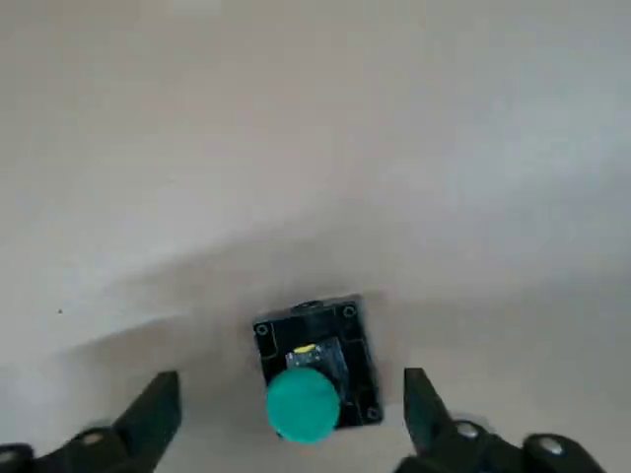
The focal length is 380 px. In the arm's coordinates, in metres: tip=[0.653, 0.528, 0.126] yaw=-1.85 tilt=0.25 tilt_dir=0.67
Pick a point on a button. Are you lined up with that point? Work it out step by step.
Button: at (313, 379)
Going straight down, the gripper lands at: (330, 329)
Offset right in the picture ~ -0.004 m
Offset up in the picture ~ -0.020 m
Picture right, in the arm's axes = (cos(yaw), sin(yaw)) = (cos(-1.85), sin(-1.85)) = (-0.276, -0.961)
Picture up, in the arm's axes = (-sin(yaw), cos(yaw)) = (0.961, -0.276)
Move = offset right * picture right + offset up * picture up = -0.004 * (-0.276, -0.961) + (-0.020) * (0.961, -0.276) = (-0.018, 0.009) m
Goal = tip + move = (0.653, 0.528) + (-0.018, 0.009) = (0.635, 0.537) m
Length of the move = sqrt((-0.018)**2 + 0.009**2) = 0.02012 m
Lined up (within 0.02 m)? 0.02012 >= 0.02, so no
